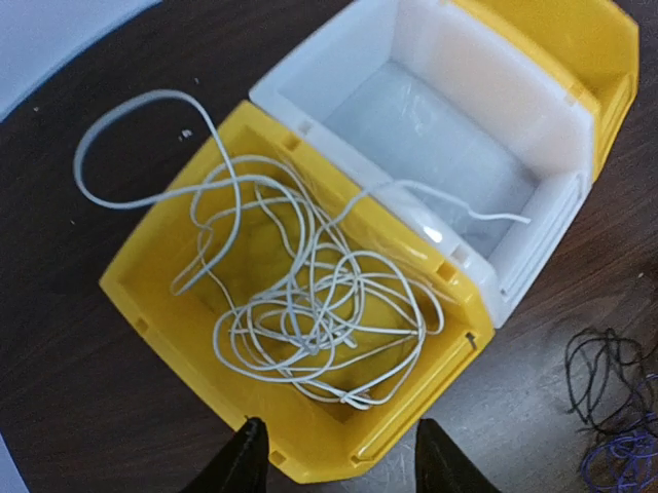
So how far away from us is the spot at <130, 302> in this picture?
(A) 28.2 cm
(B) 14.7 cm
(B) 14.7 cm
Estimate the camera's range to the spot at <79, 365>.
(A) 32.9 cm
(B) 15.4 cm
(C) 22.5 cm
(C) 22.5 cm
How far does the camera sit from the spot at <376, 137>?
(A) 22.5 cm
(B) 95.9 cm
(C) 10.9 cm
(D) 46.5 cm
(A) 22.5 cm
